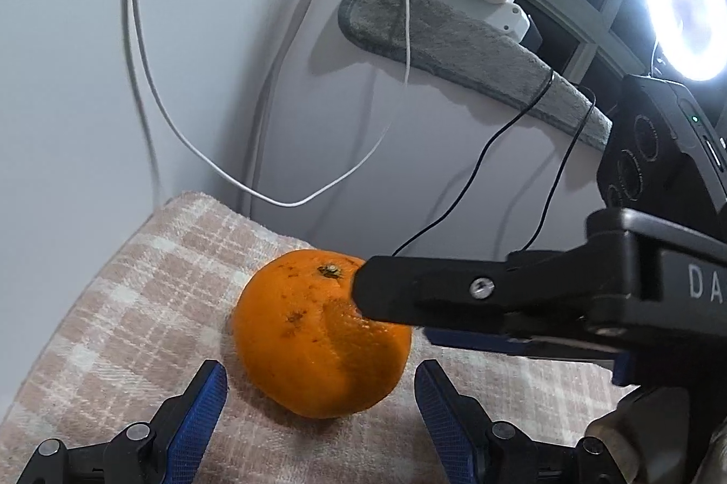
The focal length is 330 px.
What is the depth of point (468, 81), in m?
0.253
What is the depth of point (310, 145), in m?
0.337
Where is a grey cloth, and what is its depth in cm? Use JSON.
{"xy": [455, 47], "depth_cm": 23.2}
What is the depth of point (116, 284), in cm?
14.1
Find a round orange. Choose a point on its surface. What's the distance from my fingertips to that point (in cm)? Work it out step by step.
Where the fingertips would meet: at (320, 365), depth ≈ 13.1 cm
Round orange: at (307, 349), depth ≈ 10.6 cm
Ahead = object depth - fingertip depth = 10.6 - 13.1 = -2.5 cm
Right of the fingertips ≈ -0.4 cm
Down from the fingertips ≈ -1.2 cm
Distance = sqrt(ahead^2 + right^2 + down^2) = sqrt((-2.5)^2 + (-0.4)^2 + (-1.2)^2) = 2.8 cm
